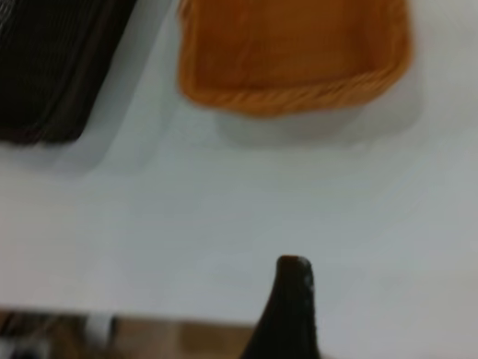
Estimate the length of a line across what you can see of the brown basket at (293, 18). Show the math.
Actual span ≈ 19.2 cm
Edge pixels: (181, 15), (407, 15)
Span in the image = 407 − 181 = 226 px
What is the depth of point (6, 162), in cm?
60.4
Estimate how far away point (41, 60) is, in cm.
63.2
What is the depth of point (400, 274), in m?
0.451
